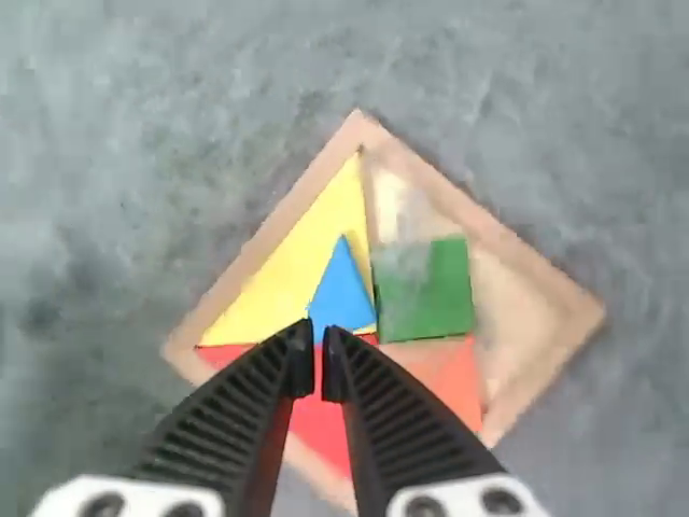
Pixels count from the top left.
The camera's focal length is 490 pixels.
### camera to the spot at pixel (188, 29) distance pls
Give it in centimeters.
About 20.1 centimeters

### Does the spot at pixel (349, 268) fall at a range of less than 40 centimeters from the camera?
Yep

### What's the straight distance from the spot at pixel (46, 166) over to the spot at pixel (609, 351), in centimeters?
About 24.1 centimeters

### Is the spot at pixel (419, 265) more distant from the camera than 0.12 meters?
Yep

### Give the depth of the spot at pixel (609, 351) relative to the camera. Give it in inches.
About 7.6 inches

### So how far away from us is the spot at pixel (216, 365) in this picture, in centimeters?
About 19.5 centimeters

